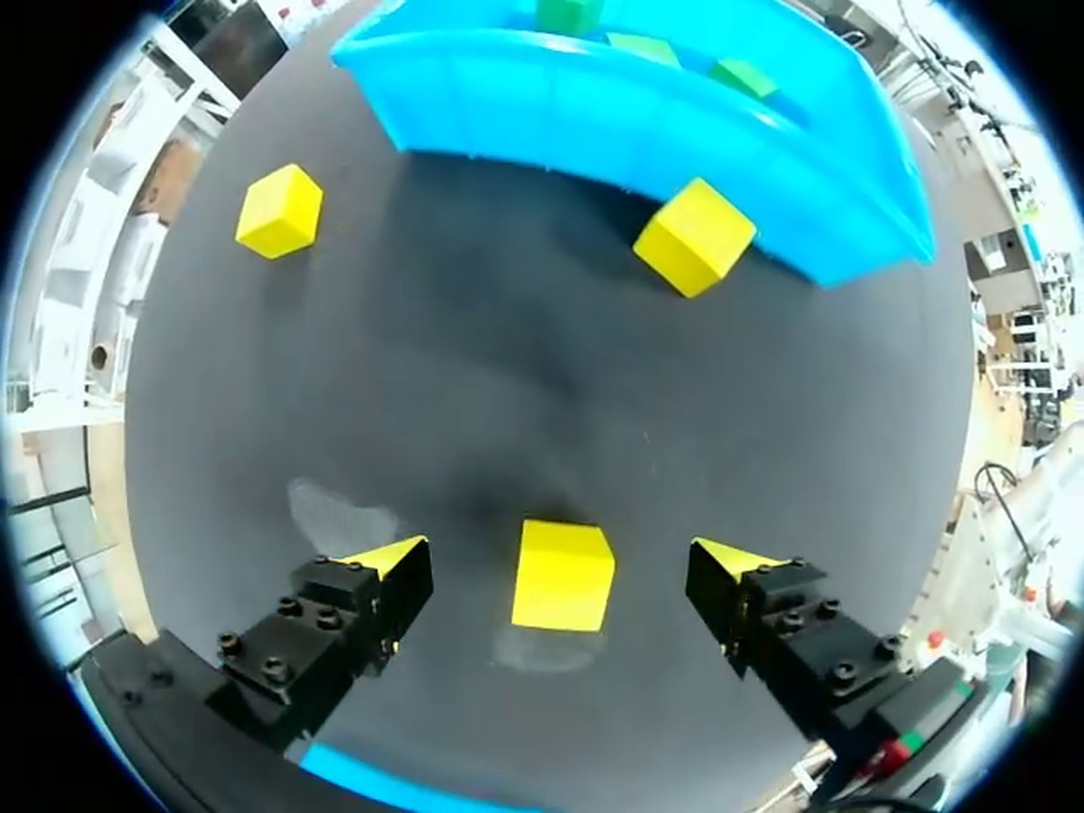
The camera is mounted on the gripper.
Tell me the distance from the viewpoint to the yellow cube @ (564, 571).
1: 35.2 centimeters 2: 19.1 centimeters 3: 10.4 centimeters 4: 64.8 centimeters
3
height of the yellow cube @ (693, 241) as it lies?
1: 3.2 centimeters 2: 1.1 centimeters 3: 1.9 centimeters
1
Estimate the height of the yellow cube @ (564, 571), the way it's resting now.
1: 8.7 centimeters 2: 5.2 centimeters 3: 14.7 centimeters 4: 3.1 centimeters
4
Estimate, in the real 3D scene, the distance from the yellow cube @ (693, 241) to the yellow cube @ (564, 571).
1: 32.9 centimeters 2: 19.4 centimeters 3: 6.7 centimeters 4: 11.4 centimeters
4
